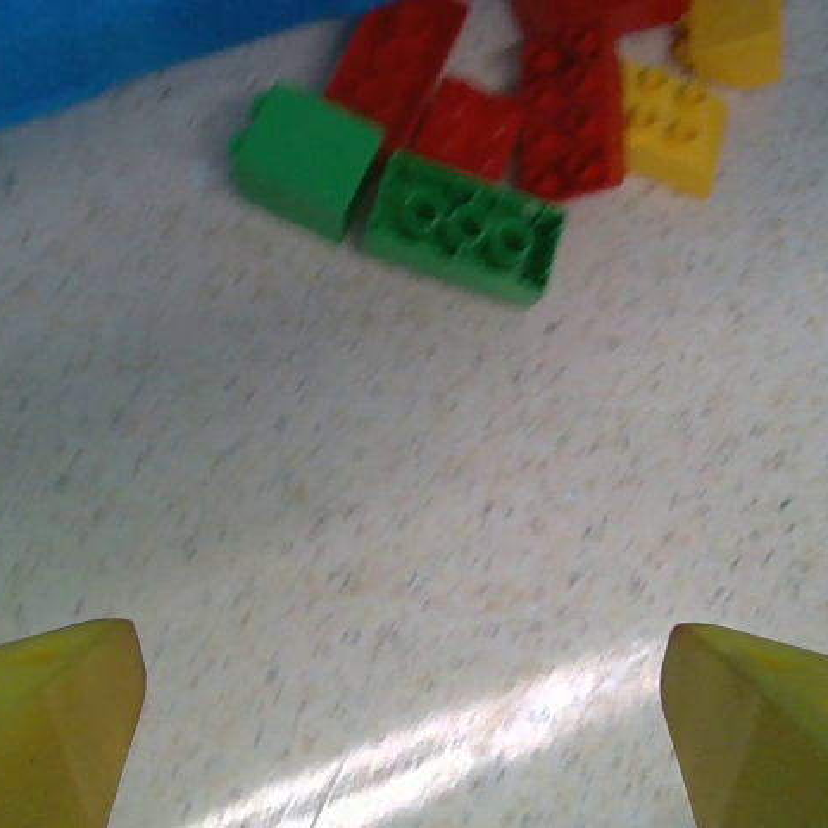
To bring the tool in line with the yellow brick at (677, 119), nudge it right.
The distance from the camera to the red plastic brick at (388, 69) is 22.9 cm.
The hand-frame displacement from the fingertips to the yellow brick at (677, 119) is 10.0 cm to the right, 5.8 cm up and 20.0 cm forward.
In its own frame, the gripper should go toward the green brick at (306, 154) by 3.1 cm to the left and 5.0 cm up.
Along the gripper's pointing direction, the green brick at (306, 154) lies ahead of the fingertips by 15.6 cm.
